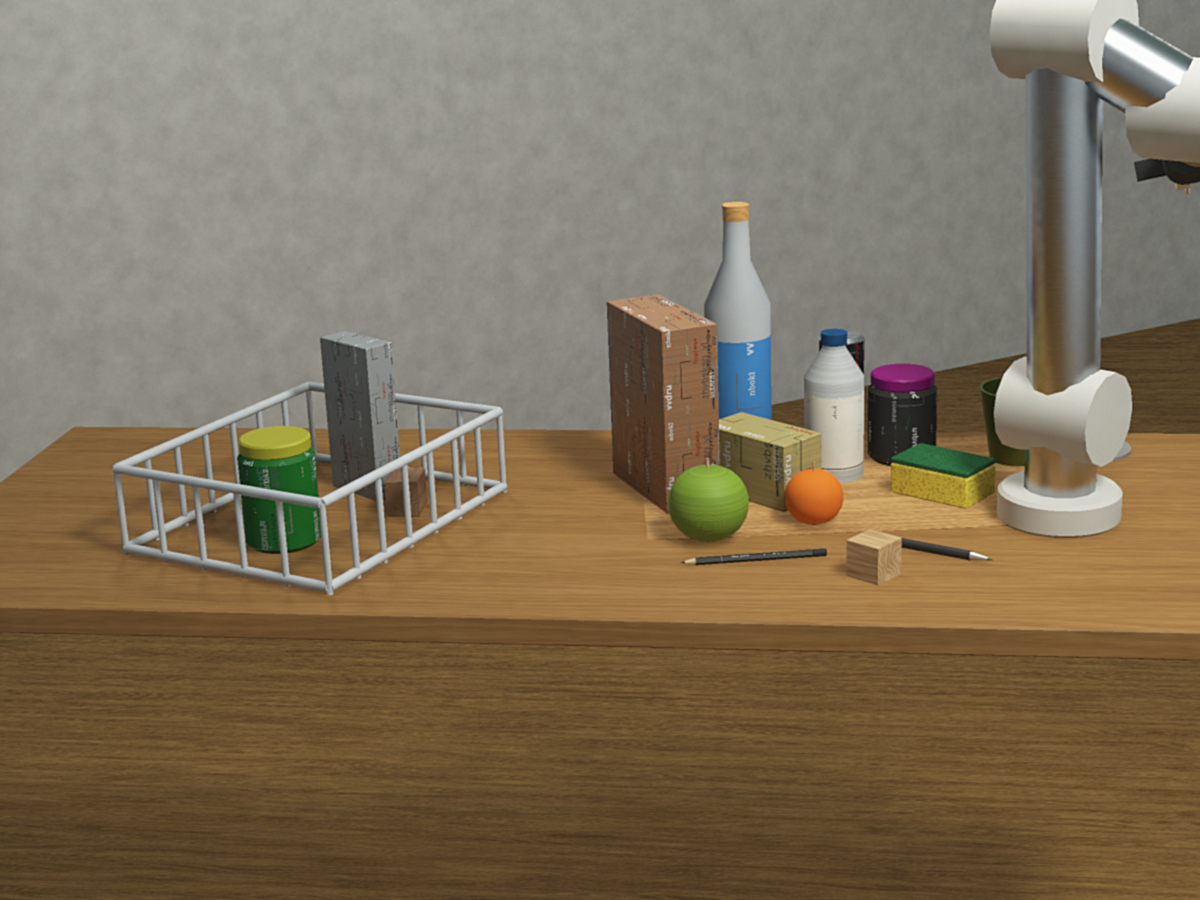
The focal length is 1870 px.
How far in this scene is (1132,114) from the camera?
1769 mm

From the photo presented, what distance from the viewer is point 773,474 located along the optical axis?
6.637 feet

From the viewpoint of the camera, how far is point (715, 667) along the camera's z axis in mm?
3838

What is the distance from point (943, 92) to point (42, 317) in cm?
268.8

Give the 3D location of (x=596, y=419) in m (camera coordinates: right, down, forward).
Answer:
(-0.010, -0.086, 5.274)

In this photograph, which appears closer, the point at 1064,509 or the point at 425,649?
the point at 1064,509

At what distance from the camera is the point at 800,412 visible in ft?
17.932

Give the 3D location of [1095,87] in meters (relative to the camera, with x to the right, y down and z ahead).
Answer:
(0.471, -0.344, 1.779)

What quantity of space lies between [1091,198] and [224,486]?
903 millimetres

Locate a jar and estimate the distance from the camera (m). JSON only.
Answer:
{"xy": [282, 472], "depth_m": 1.934}

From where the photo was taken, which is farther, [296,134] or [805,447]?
[296,134]

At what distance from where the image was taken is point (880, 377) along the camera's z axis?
213.2cm

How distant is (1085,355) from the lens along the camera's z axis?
1884 millimetres

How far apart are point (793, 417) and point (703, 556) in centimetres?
354.4

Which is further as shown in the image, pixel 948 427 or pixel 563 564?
pixel 948 427

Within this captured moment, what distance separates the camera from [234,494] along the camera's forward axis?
6.160ft

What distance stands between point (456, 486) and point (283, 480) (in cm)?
19.7

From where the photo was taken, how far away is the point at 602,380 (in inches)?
206.70
